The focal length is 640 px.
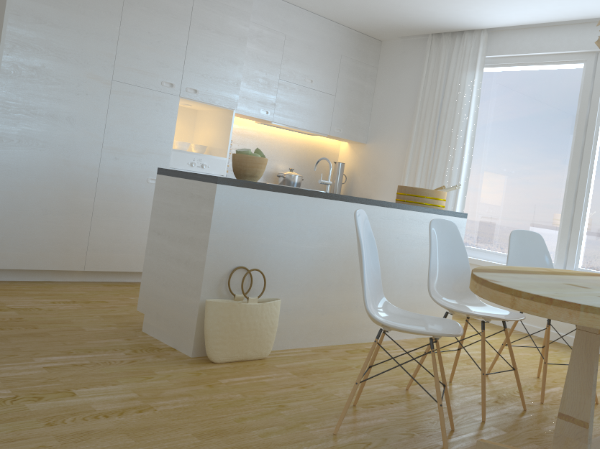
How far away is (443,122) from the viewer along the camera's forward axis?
6.26 meters

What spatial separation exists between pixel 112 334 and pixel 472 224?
3824 mm

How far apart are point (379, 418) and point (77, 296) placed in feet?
7.85

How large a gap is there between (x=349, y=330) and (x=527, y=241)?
125 centimetres

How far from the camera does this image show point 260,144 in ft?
21.4

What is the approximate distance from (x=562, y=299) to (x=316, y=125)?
4.68m

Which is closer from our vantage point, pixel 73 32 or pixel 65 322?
pixel 65 322

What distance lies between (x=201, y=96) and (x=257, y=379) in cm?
285

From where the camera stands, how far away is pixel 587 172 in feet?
17.7

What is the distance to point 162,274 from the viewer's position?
3.57 m

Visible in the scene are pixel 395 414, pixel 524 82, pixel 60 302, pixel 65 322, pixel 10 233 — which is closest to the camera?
pixel 395 414

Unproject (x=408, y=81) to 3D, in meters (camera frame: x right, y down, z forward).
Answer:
(1.14, -1.51, 6.70)

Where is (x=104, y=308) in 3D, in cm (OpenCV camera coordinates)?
(-126, 54, 409)

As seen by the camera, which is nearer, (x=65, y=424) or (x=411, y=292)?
(x=65, y=424)

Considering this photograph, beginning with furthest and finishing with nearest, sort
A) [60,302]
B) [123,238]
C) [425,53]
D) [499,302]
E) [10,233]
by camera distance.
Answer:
[425,53]
[123,238]
[10,233]
[60,302]
[499,302]

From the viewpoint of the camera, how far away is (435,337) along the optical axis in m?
2.57

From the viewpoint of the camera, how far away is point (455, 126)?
20.2ft

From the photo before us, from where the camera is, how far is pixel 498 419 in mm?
3124

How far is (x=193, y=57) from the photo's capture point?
514cm

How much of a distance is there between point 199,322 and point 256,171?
0.88 metres

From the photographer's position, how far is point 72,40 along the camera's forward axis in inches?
174

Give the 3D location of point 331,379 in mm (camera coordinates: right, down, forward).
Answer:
(159, 796, 3330)

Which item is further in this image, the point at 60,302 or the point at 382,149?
the point at 382,149
